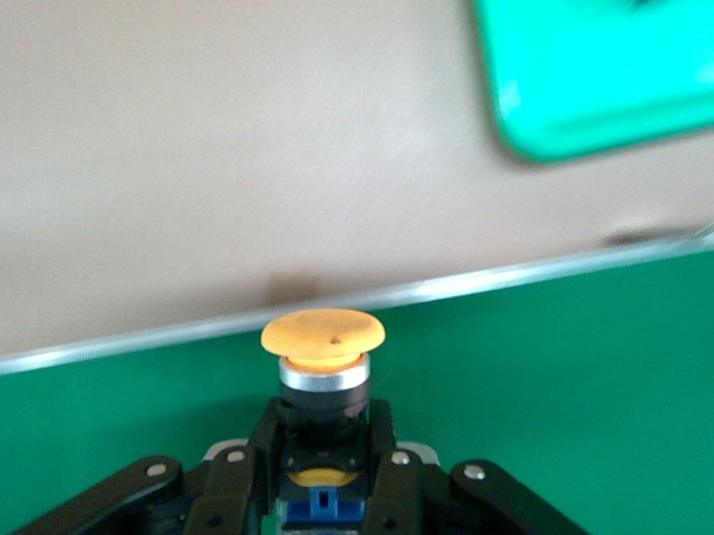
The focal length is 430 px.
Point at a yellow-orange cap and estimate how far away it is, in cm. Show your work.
Location: (324, 340)
Edges: (261, 341), (382, 341)
Span in pixels = 382 - 261 = 121 px
Real span ≈ 3.8 cm
Distance = focal length · real span / span in pixels = 430 · 3.8 / 121 = 13.5 cm
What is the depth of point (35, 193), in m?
0.242
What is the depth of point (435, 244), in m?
0.248
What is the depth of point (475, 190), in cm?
24.4
